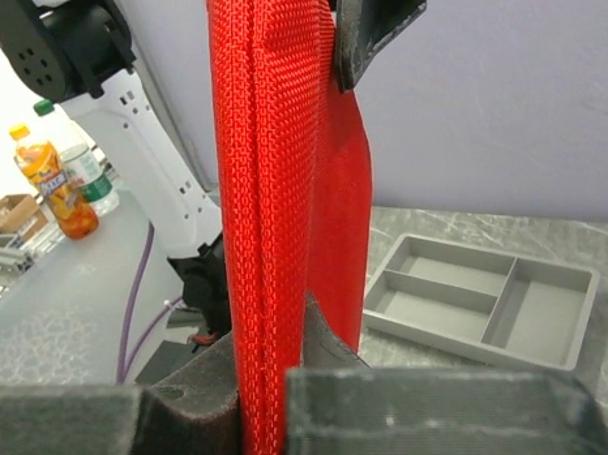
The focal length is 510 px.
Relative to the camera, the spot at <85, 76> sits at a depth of 433 mm.
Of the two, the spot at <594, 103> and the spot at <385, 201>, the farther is the spot at <385, 201>.
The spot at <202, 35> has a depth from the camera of 771 mm.
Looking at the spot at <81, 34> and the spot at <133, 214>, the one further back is the spot at <133, 214>.
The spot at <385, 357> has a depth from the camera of 88 mm.
